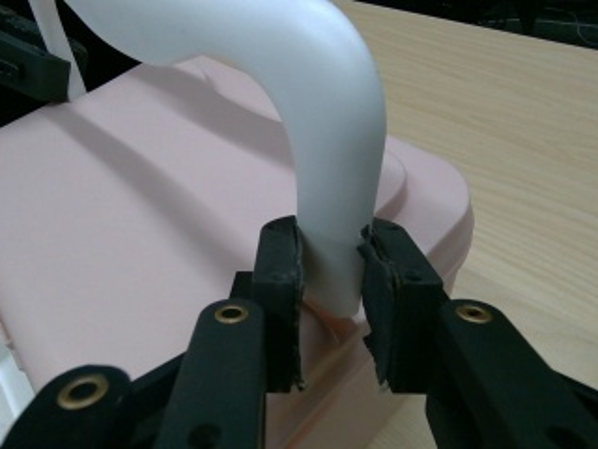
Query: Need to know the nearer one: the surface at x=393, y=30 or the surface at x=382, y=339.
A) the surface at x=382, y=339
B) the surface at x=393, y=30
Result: A) the surface at x=382, y=339
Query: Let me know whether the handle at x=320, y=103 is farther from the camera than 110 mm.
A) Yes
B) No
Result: B) No
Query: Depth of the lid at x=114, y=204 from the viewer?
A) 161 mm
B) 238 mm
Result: A) 161 mm
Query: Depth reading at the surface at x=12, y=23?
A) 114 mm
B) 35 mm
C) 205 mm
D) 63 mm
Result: C) 205 mm
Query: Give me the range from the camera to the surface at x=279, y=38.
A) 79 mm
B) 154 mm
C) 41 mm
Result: A) 79 mm
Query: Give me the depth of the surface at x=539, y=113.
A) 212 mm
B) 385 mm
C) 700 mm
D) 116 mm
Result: B) 385 mm
